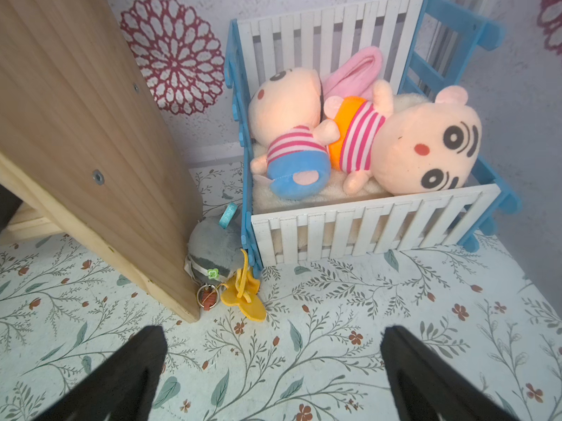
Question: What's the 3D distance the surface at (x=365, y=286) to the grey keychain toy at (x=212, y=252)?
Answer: approx 0.199 m

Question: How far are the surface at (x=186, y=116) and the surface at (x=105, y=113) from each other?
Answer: Looks like 0.295 m.

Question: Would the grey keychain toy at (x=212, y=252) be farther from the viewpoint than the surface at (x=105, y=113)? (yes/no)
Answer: yes

